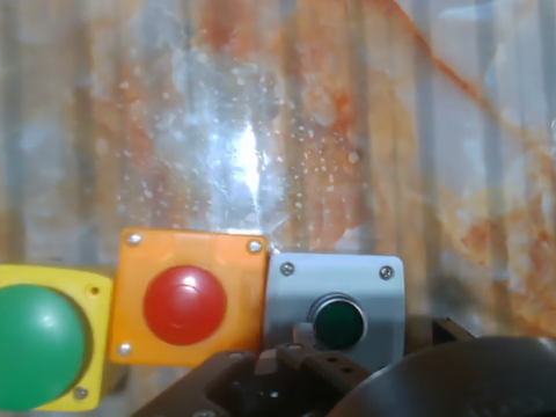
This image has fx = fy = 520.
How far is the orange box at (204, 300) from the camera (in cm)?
27.6
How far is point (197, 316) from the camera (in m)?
0.260
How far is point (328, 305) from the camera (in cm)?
26.5
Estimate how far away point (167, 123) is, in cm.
34.7
